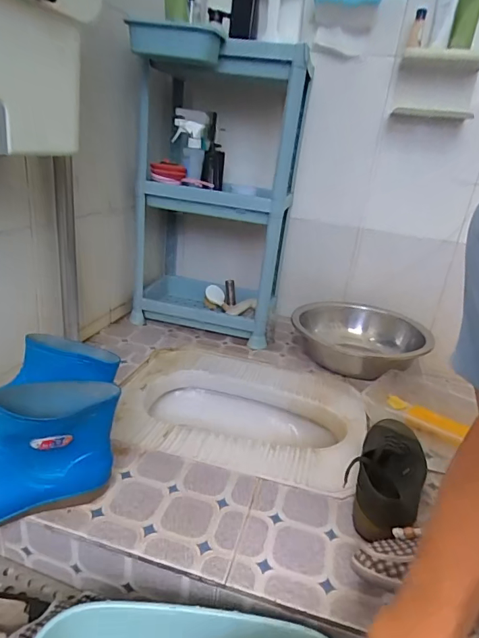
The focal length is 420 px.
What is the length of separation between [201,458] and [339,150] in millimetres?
937

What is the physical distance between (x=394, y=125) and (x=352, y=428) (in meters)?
0.72

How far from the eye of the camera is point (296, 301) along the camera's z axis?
1.25m

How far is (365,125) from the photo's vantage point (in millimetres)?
1209

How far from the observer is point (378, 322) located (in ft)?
3.72

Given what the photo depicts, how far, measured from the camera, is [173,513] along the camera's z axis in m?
0.56

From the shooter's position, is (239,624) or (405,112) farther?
(405,112)

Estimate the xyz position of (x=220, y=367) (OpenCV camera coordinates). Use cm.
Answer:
(-4.3, 11.2, 97.3)

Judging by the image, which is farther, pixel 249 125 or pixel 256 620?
pixel 249 125

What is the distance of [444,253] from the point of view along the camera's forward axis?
120.2 cm

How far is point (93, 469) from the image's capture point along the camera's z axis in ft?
1.80

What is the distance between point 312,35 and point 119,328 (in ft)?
2.69

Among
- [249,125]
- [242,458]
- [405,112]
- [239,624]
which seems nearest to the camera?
[239,624]

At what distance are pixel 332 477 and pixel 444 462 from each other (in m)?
0.20

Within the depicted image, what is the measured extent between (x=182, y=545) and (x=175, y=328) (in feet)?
2.18

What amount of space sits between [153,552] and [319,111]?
0.98 meters

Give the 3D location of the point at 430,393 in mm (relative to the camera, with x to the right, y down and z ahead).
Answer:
(416, 162, 910)

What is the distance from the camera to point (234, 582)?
18.97 inches

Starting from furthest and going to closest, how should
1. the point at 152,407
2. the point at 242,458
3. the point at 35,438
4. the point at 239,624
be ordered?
the point at 152,407 > the point at 242,458 > the point at 35,438 > the point at 239,624

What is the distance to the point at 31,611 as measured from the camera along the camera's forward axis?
0.50 meters

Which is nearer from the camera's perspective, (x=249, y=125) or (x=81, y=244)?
(x=81, y=244)

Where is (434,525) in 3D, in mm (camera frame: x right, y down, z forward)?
(146, 155, 314)

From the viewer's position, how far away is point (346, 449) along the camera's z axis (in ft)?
2.35
